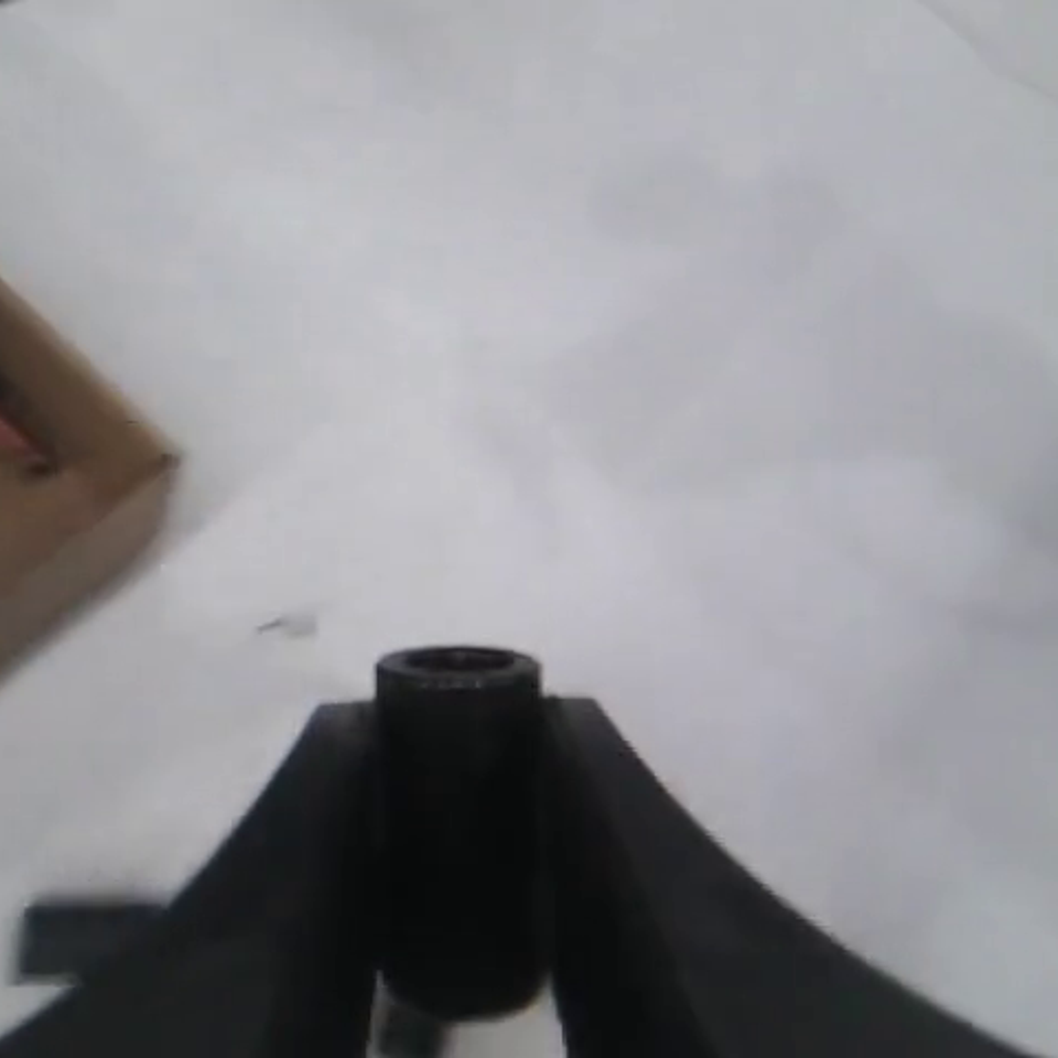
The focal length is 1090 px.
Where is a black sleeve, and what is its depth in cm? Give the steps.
Pixel: (459, 862)
Edges: (382, 835), (541, 835)
Size in pixels = 541 - 382 = 159 px
Actual size ~ 1.5 cm
Distance = focal length * actual size / size in pixels = 1090 * 1.5 / 159 = 10.3 cm
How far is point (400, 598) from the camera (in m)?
0.32
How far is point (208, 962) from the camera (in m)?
0.07
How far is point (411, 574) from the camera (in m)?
0.32
